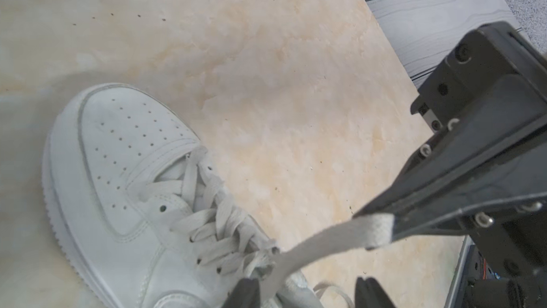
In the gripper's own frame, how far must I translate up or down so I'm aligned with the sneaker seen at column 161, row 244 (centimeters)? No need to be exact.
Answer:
down: 4 cm
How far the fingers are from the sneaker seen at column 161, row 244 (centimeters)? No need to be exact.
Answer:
about 10 cm
